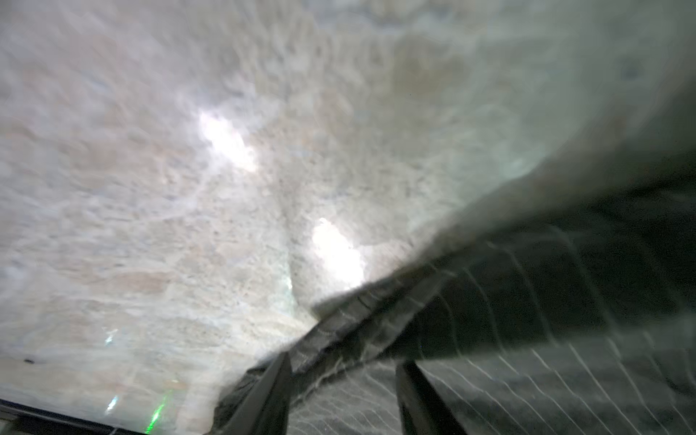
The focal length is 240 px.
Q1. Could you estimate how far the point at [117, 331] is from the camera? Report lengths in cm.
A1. 11 cm or so.

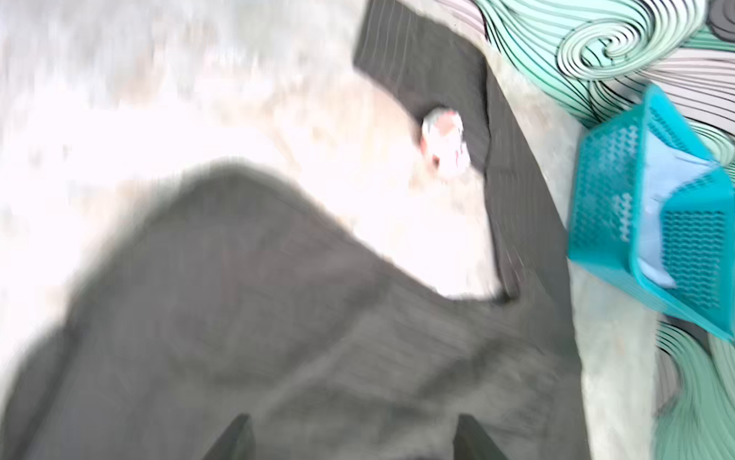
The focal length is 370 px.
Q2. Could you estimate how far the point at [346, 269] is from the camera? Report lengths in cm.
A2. 35 cm or so.

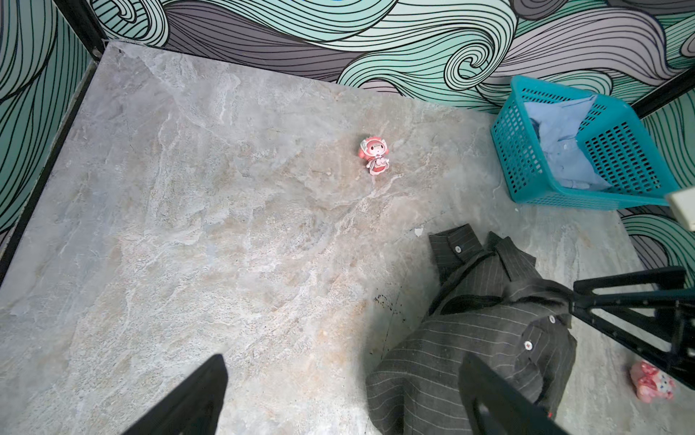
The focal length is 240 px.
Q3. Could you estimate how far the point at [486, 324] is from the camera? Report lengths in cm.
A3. 26 cm or so.

